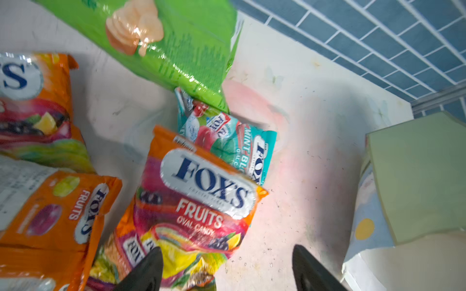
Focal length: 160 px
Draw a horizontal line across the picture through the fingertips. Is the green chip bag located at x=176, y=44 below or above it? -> above
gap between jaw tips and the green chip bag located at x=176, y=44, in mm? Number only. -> 177
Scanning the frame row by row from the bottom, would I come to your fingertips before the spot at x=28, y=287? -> no
